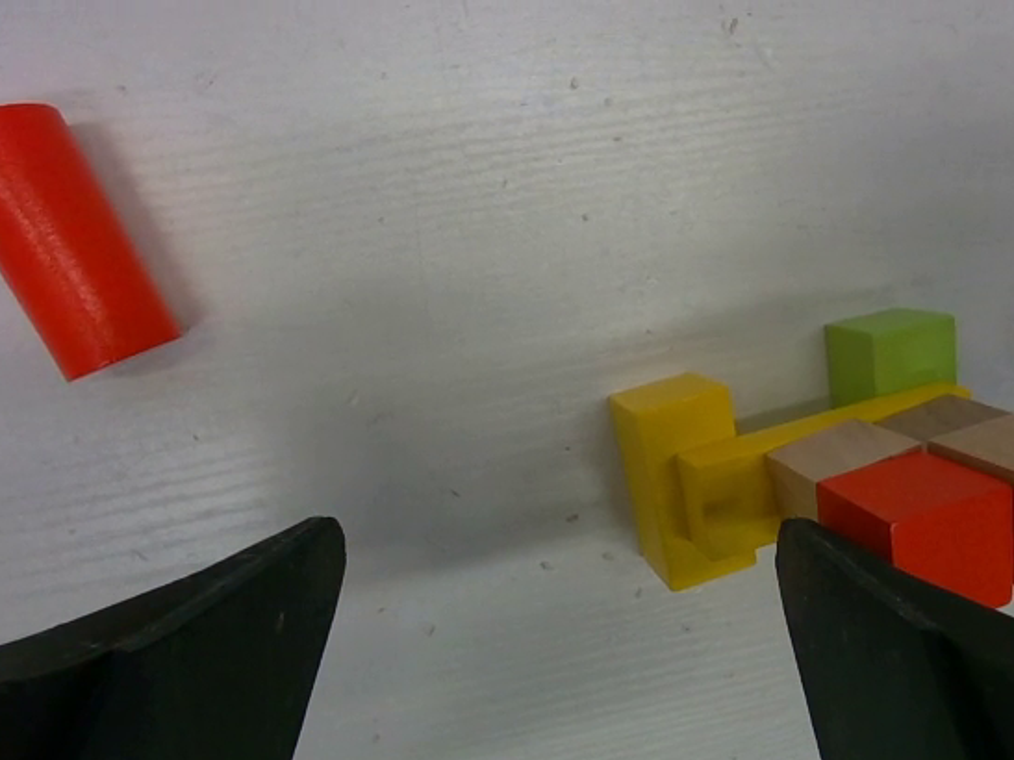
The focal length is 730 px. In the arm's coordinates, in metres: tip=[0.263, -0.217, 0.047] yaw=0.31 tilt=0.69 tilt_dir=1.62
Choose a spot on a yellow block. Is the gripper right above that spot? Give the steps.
Yellow block: pixel (673, 416)
Where the gripper would land: (518, 505)
Error right in the image ≈ 0.035 m
Error up in the image ≈ 0.028 m
Image right, in the arm's axes = (cos(yaw), sin(yaw)) = (cos(0.31), sin(0.31)) = (0.952, 0.305)
Image up, in the arm's axes = (-sin(yaw), cos(yaw)) = (-0.305, 0.952)
Move = error right * image right + error up * image up = 0.035 * (0.952, 0.305) + 0.028 * (-0.305, 0.952) = (0.025, 0.037) m
Target = tip + move = (0.263, -0.217) + (0.025, 0.037) = (0.288, -0.180) m
Distance to move = sqrt(0.025^2 + 0.037^2) = 0.045 m
Lined up (within 0.02 m)? 0.045 >= 0.02, so no
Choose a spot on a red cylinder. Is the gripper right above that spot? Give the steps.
Red cylinder: pixel (58, 245)
Where the gripper would land: (518, 505)
Error right in the image ≈ -0.095 m
Error up in the image ≈ 0.064 m
Image right, in the arm's axes = (cos(yaw), sin(yaw)) = (cos(0.31), sin(0.31)) = (0.952, 0.305)
Image up, in the arm's axes = (-sin(yaw), cos(yaw)) = (-0.305, 0.952)
Move = error right * image right + error up * image up = -0.095 * (0.952, 0.305) + 0.064 * (-0.305, 0.952) = (-0.110, 0.032) m
Target = tip + move = (0.263, -0.217) + (-0.110, 0.032) = (0.153, -0.185) m
Distance to move = sqrt((-0.110)^2 + 0.032^2) = 0.115 m
Lined up (within 0.02 m)? 0.115 >= 0.02, so no
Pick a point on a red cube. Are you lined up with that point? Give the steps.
Red cube: pixel (924, 510)
Where the gripper would land: (518, 505)
Error right in the image ≈ 0.062 m
Error up in the image ≈ 0.018 m
Image right, in the arm's axes = (cos(yaw), sin(yaw)) = (cos(0.31), sin(0.31)) = (0.952, 0.305)
Image up, in the arm's axes = (-sin(yaw), cos(yaw)) = (-0.305, 0.952)
Move = error right * image right + error up * image up = 0.062 * (0.952, 0.305) + 0.018 * (-0.305, 0.952) = (0.054, 0.036) m
Target = tip + move = (0.263, -0.217) + (0.054, 0.036) = (0.317, -0.181) m
Distance to move = sqrt(0.054^2 + 0.036^2) = 0.065 m
Lined up (within 0.02 m)? 0.065 >= 0.02, so no
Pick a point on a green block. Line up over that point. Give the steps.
Green block: pixel (883, 353)
Where the gripper would land: (518, 505)
Error right in the image ≈ 0.093 m
Error up in the image ≈ 0.044 m
Image right, in the arm's axes = (cos(yaw), sin(yaw)) = (cos(0.31), sin(0.31)) = (0.952, 0.305)
Image up, in the arm's axes = (-sin(yaw), cos(yaw)) = (-0.305, 0.952)
Move = error right * image right + error up * image up = 0.093 * (0.952, 0.305) + 0.044 * (-0.305, 0.952) = (0.075, 0.070) m
Target = tip + move = (0.263, -0.217) + (0.075, 0.070) = (0.338, -0.147) m
Distance to move = sqrt(0.075^2 + 0.070^2) = 0.103 m
Lined up before moving (within 0.02 m)? 0.103 >= 0.02, so no
